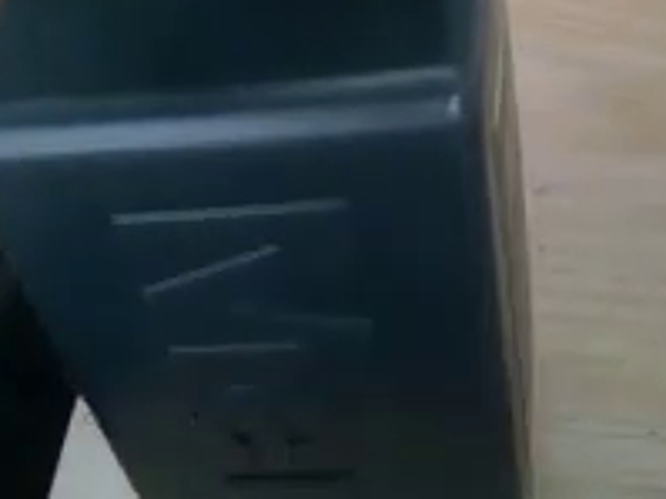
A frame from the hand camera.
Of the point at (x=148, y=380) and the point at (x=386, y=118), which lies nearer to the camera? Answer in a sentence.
The point at (x=386, y=118) is nearer.

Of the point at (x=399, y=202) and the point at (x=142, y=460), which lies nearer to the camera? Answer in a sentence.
The point at (x=399, y=202) is nearer.

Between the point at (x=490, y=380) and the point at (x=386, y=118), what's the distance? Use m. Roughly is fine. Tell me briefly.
Just about 0.03 meters.

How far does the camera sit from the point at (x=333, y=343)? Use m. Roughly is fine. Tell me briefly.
Close to 0.08 meters.

